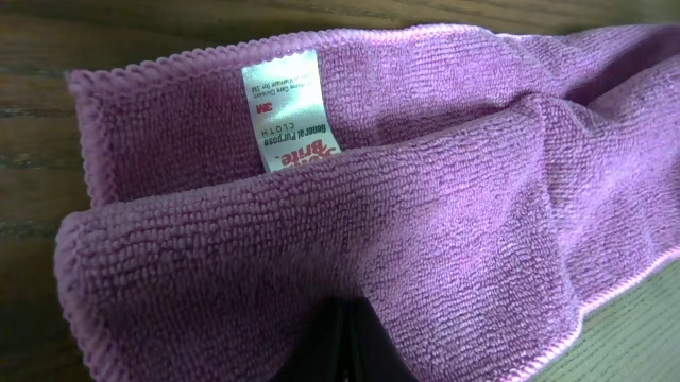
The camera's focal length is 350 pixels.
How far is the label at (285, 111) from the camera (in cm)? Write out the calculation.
True size: about 2.0 cm
Endpoints: (252, 120), (322, 103)
Size in the image = sqrt((322 - 252)^2 + (120 - 103)^2) = 72 px
Depth = focal length * true size / size in the image = 350 * 2.0 / 72 = 9.7 cm
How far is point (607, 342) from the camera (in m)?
0.158
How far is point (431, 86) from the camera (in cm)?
11.6
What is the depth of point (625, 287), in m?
0.136
